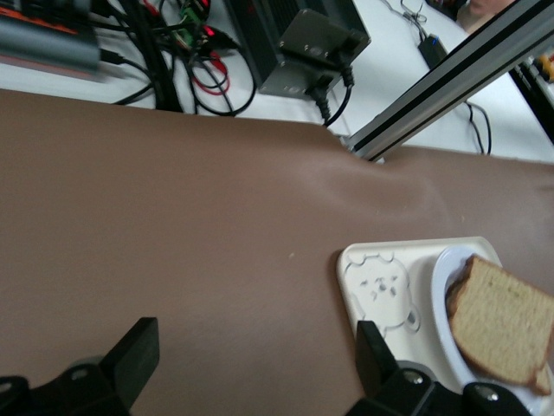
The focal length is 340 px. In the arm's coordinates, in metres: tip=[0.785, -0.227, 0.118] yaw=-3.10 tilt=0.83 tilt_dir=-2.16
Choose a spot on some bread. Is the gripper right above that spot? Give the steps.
Bread: pixel (500, 318)
Going straight down, the gripper lands at: (181, 366)
Error right in the image ≈ 0.369 m
Error up in the image ≈ 0.066 m
Image right, in the arm's axes = (cos(yaw), sin(yaw)) = (cos(-3.10), sin(-3.10)) = (-0.999, -0.042)
Image up, in the arm's axes = (-sin(yaw), cos(yaw)) = (0.042, -0.999)
Move = error right × image right + error up × image up = 0.369 × (-0.999, -0.042) + 0.066 × (0.042, -0.999) = (-0.366, -0.081) m
New position = tip + move = (0.785, -0.227) + (-0.366, -0.081) = (0.419, -0.308) m
Length of the move = √((-0.366)² + (-0.081)²) = 0.375 m
Lined up (within 0.02 m)? 0.375 ≥ 0.02, so no
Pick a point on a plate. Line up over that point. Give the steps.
Plate: pixel (451, 262)
Going straight down, the gripper lands at: (181, 366)
Error right in the image ≈ 0.336 m
Error up in the image ≈ 0.141 m
Image right, in the arm's axes = (cos(yaw), sin(yaw)) = (cos(-3.10), sin(-3.10)) = (-0.999, -0.042)
Image up, in the arm's axes = (-sin(yaw), cos(yaw)) = (0.042, -0.999)
Move = error right × image right + error up × image up = 0.336 × (-0.999, -0.042) + 0.141 × (0.042, -0.999) = (-0.330, -0.155) m
New position = tip + move = (0.785, -0.227) + (-0.330, -0.155) = (0.455, -0.382) m
Length of the move = √((-0.330)² + (-0.155)²) = 0.365 m
Lined up before moving (within 0.02 m)? 0.365 ≥ 0.02, so no
